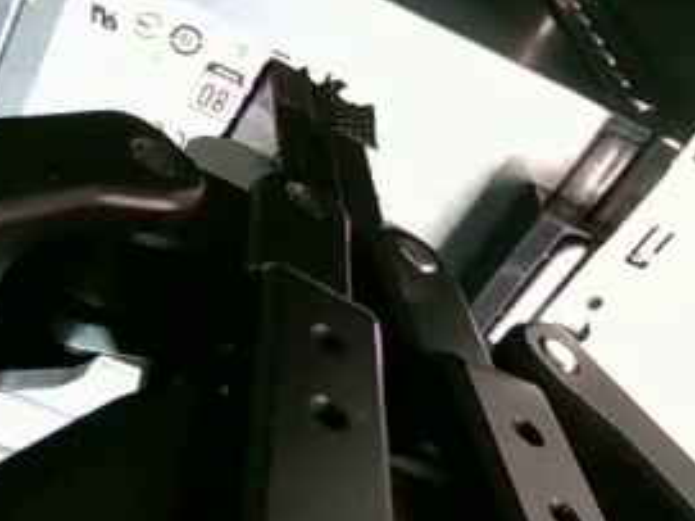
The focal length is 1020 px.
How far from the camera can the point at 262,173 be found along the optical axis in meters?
0.133

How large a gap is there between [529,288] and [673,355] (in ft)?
0.882

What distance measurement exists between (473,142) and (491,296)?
3.6 centimetres

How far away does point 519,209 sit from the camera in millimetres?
229

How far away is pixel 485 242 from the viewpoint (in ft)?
0.771

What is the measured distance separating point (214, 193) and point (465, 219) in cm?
11.9

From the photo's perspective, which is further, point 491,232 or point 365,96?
point 491,232

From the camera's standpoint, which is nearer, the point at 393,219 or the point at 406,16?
the point at 406,16

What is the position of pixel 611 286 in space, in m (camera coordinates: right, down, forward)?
(0.057, 0.005, 0.227)

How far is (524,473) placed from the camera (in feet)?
0.297

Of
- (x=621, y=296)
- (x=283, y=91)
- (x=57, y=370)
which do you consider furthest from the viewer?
(x=621, y=296)

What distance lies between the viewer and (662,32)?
10.08 inches

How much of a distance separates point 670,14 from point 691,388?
27.0 cm

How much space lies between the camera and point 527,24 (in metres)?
0.237

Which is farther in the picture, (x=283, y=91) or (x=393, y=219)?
(x=393, y=219)

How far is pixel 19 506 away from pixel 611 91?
185 millimetres

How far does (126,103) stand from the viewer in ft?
0.693

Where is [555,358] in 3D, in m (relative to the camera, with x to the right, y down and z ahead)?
(0.024, 0.011, 0.122)

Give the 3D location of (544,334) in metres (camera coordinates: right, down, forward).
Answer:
(0.024, 0.009, 0.127)

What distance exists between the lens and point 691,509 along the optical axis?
0.105 meters

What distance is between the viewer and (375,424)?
8.6 centimetres

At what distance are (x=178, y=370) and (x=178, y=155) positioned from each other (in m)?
0.024

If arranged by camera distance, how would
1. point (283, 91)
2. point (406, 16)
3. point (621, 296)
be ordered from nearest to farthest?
point (283, 91), point (406, 16), point (621, 296)
